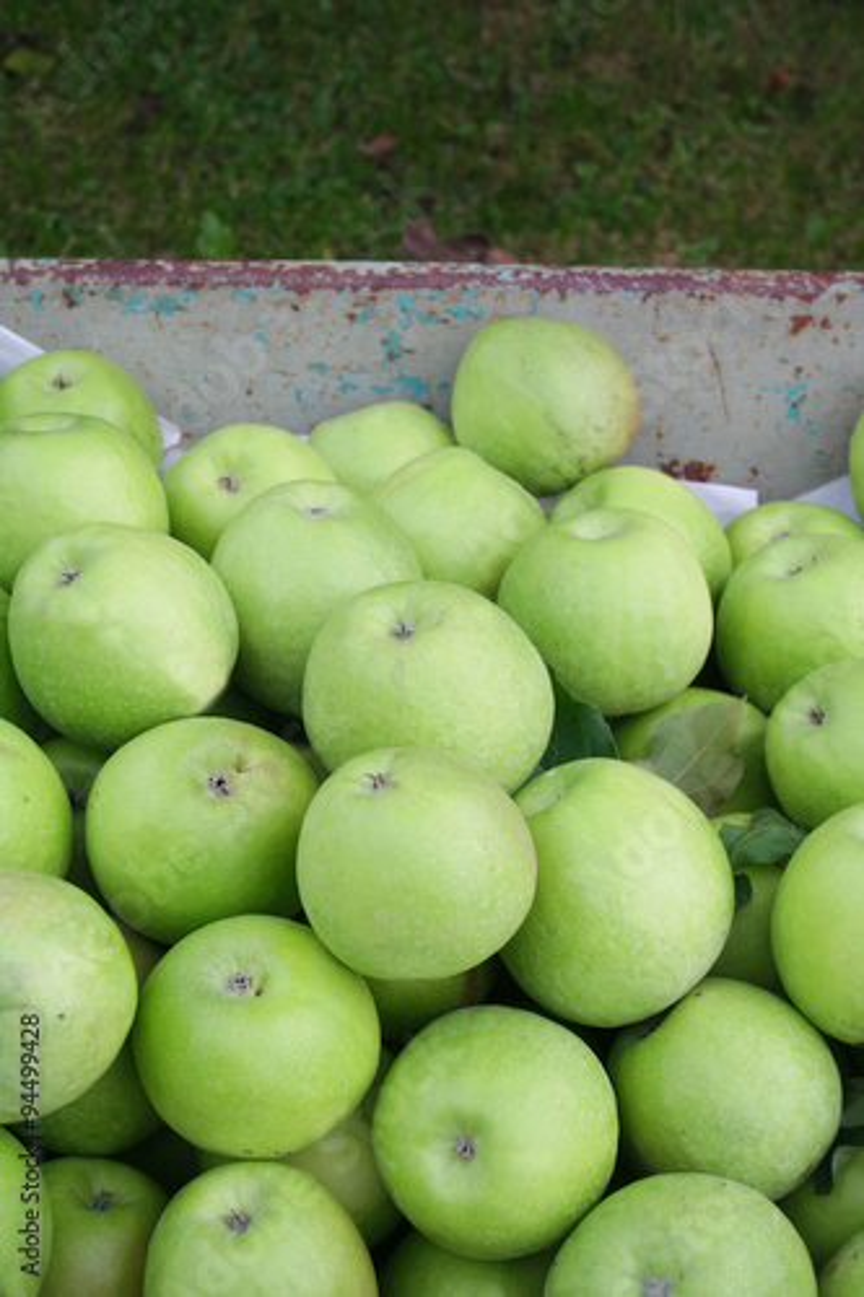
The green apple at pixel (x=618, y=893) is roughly 0.079 meters across.
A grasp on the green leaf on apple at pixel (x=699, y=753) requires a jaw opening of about 0.032 meters.
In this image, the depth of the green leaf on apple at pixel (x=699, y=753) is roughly 0.690 meters.
